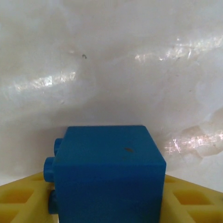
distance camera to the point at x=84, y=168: 6.4 centimetres
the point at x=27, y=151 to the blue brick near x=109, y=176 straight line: 5.1 centimetres
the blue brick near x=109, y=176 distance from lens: 6.5 centimetres
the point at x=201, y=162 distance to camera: 10.1 centimetres
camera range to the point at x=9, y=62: 7.8 centimetres
